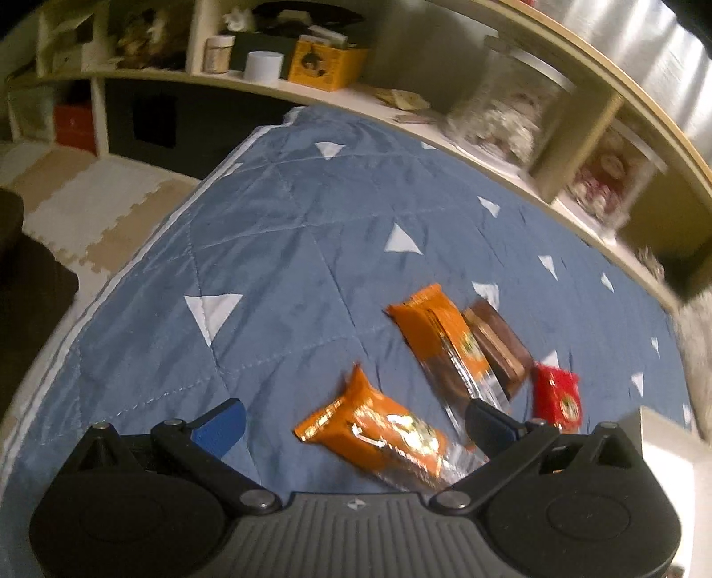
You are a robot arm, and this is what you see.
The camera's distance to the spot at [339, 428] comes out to 18.8 centimeters.
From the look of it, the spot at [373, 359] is 23.9 centimeters from the camera.
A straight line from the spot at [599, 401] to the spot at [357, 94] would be 64.8 centimeters long.
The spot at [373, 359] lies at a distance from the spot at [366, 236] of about 12.1 centimeters.
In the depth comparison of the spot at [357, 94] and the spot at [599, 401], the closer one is the spot at [599, 401].
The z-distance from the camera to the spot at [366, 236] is 29.9 centimeters.
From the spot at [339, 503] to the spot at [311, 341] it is 17.6 centimeters.
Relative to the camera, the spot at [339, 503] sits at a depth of 5.4 centimeters.
